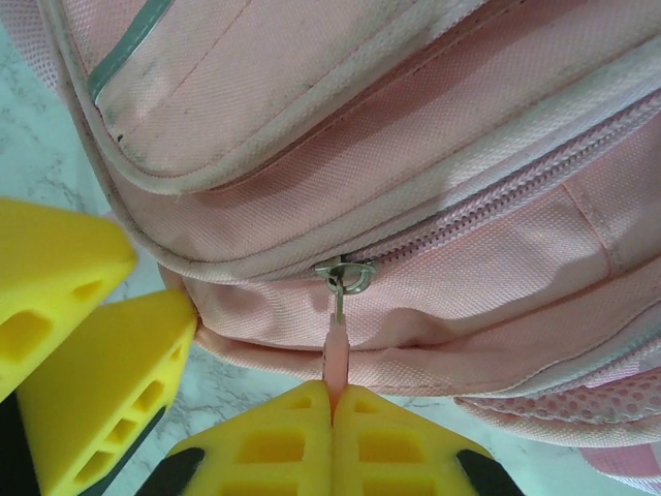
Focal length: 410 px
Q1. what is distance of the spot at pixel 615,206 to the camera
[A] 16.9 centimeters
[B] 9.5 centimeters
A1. B

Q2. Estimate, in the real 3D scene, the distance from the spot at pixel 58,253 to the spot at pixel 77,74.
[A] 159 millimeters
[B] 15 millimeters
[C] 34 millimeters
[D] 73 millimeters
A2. D

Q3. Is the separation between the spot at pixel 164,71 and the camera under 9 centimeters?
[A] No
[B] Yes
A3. A

